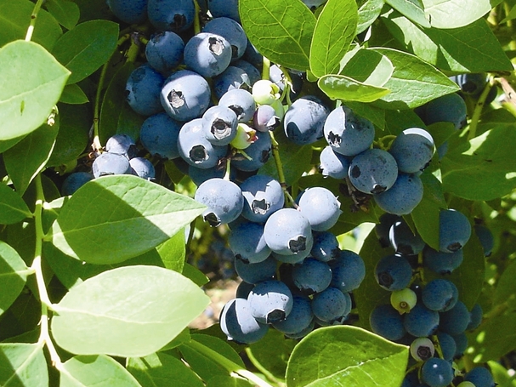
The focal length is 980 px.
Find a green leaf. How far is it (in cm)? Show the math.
Pixel: (126, 311)
Edges: (51, 327), (204, 294)
Size in pixels = sqrt((204 - 51)**2 + (327 - 294)**2) = 157 px
True size ~ 4.1 cm
Distance = focal length * true size / size in pixels = 980 * 4.1 / 157 = 25.6 cm
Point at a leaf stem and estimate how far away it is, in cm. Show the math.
Pixel: (40, 276)
Edges: (36, 175), (57, 367)
Size in pixels = sqrt((57 - 36)**2 + (367 - 175)**2) = 193 px
True size ~ 5.6 cm
Distance = focal length * true size / size in pixels = 980 * 5.6 / 193 = 28.4 cm
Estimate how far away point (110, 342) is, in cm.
25.6
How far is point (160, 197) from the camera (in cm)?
27.6
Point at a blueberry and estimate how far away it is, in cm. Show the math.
Pixel: (144, 90)
Edges: (143, 65), (145, 116)
Size in pixels = sqrt((145 - 143)**2 + (116 - 65)**2) = 51 px
True size ~ 1.7 cm
Distance = focal length * true size / size in pixels = 980 * 1.7 / 51 = 32.7 cm
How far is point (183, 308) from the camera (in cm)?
25.2
